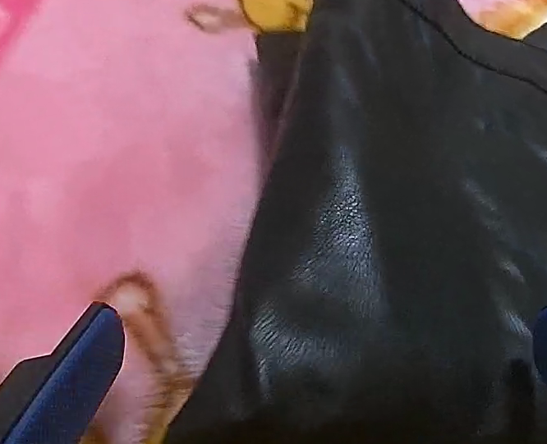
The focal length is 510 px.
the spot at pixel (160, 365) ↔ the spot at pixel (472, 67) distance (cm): 17.8
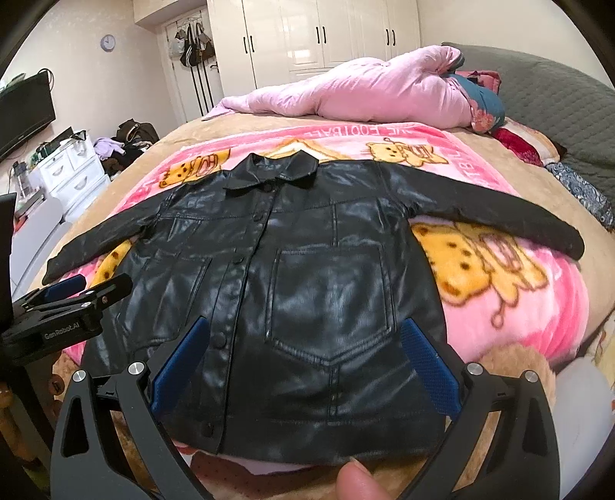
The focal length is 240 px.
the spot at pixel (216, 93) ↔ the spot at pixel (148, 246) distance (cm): 328.5
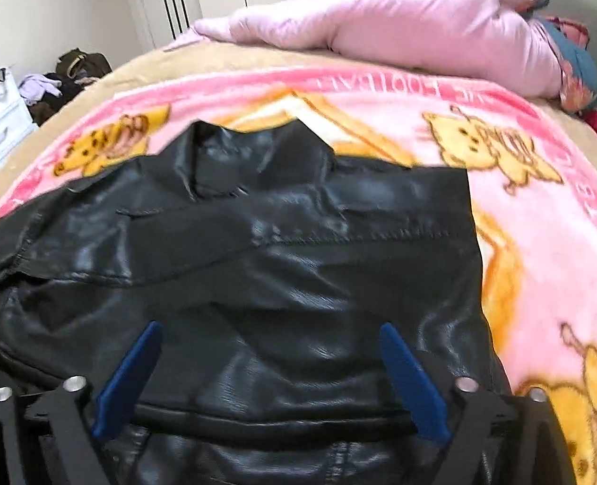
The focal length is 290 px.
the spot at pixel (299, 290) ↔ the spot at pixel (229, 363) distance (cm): 5.5
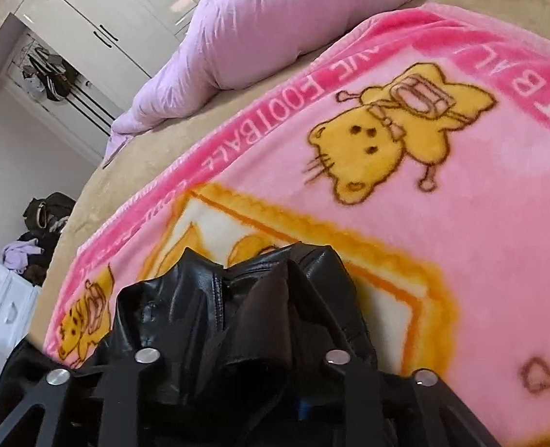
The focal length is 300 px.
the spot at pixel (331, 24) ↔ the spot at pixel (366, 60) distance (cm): 21.4
